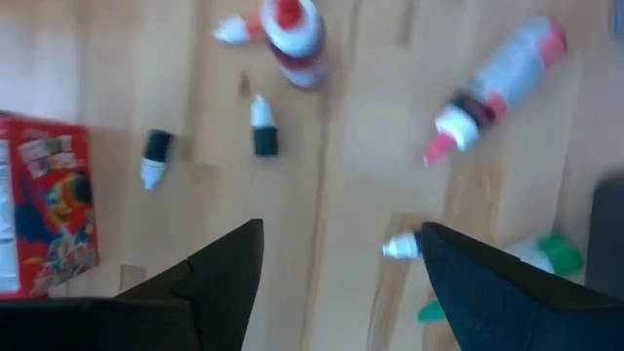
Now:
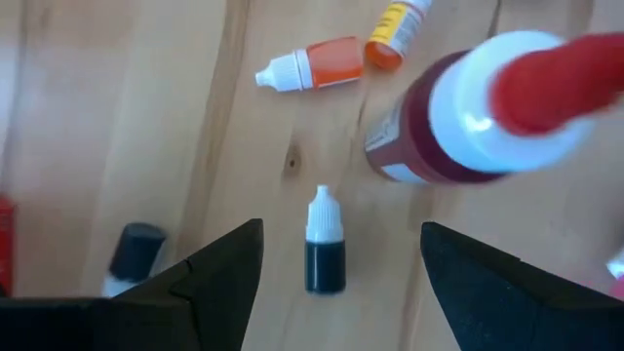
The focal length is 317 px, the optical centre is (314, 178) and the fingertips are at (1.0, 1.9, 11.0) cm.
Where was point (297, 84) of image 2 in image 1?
[240, 36]
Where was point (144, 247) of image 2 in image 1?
[160, 138]
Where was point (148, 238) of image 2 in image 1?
[162, 134]
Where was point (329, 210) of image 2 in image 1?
[264, 106]
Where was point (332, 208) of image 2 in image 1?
[266, 105]
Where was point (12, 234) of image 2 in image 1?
[88, 144]
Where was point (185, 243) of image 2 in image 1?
[185, 140]
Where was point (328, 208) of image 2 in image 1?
[263, 105]
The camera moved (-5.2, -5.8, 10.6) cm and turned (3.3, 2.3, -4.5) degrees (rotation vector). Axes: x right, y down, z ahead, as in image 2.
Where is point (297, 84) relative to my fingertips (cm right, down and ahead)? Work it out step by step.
Same point in image 1: (240, 36)
Lens distortion: small
With the camera's turn undone = (240, 36) rotated by (-3.3, -2.3, 4.5) degrees = (239, 50)
Parallax in x = 239 - 297 = -58 px
Pixels from centre = 239 - 314 = -75 px
Depth = (focal length * move right - pixels from centre * move ahead) / parallax = (317 * (-5.2) - (-75) * 10.6) / (-58) = (-1648.4 - (-795)) / (-58) = -853.4 / (-58) = 14.7 cm
Right of the camera = (x - centre x) * depth / focal length = (297 - 314) * 14.7 / 317 = -0.8 cm
Down from the camera = (y - centre y) * depth / focal length = (84 - 178) * 14.7 / 317 = -4.4 cm
From the fingertips = (right, down, depth) - fingertips = (-0.8, -4.4, 14.7) - (1.0, 1.9, 11.0) = (-1.8, -6.3, 3.7) cm
Would the fingertips close on that exact spot? no
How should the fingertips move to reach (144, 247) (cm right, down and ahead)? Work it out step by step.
Same point in image 1: (160, 138)
Lens distortion: small
With the camera's turn undone = (160, 138) rotated by (-3.3, -2.3, 4.5) degrees = (148, 143)
Parallax in y = 143 - 247 = -104 px
Pixels from centre = 143 - 178 = -35 px
Depth = (focal length * move down - pixels from centre * move ahead) / parallax = (317 * (-5.8) - (-35) * 10.6) / (-104) = (-1838.6 - (-371)) / (-104) = -1467.6 / (-104) = 14.1 cm
Right of the camera = (x - centre x) * depth / focal length = (144 - 314) * 14.1 / 317 = -7.6 cm
Down from the camera = (y - centre y) * depth / focal length = (247 - 178) * 14.1 / 317 = 3.1 cm
From the fingertips = (right, down, depth) - fingertips = (-7.6, 3.1, 14.1) - (1.0, 1.9, 11.0) = (-8.6, 1.2, 3.1) cm
Would the fingertips close on that exact spot? no
